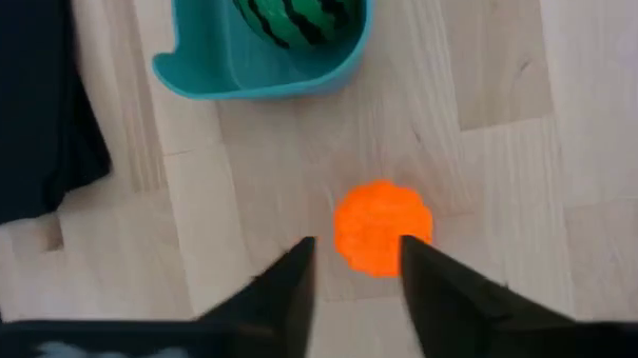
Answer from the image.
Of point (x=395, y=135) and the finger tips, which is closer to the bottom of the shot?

the finger tips

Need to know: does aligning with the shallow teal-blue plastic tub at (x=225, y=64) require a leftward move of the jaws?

yes

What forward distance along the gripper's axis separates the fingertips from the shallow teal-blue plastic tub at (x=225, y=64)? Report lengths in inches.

about 4.9in

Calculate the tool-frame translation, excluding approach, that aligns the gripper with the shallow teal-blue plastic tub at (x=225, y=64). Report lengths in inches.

2.8in to the left, 2.2in up

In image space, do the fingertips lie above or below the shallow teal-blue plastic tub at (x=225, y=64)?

below

